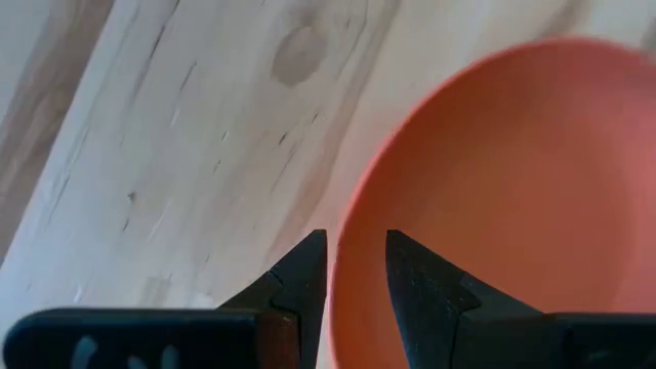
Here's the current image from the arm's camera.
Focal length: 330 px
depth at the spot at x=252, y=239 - 141 mm
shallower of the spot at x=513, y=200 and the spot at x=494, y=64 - the spot at x=494, y=64
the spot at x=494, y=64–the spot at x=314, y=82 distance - 70 mm
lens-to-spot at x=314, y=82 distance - 137 mm
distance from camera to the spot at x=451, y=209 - 154 mm
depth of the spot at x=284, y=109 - 136 mm
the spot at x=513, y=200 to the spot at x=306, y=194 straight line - 102 mm
